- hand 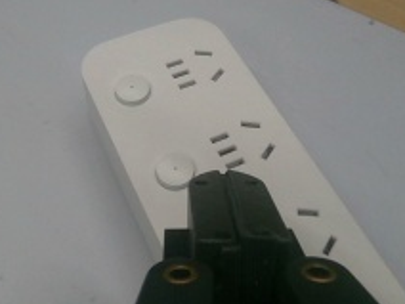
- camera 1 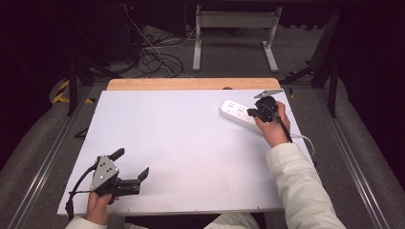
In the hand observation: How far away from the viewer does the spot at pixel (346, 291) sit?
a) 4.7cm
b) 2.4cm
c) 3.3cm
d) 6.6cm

d) 6.6cm

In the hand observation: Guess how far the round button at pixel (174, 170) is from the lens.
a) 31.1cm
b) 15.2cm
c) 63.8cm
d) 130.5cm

b) 15.2cm

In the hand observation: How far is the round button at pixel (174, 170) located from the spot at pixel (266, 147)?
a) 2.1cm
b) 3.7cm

b) 3.7cm

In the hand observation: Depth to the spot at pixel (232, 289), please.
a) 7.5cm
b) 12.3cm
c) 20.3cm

a) 7.5cm

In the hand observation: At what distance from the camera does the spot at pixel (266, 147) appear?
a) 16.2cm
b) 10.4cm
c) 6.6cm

a) 16.2cm

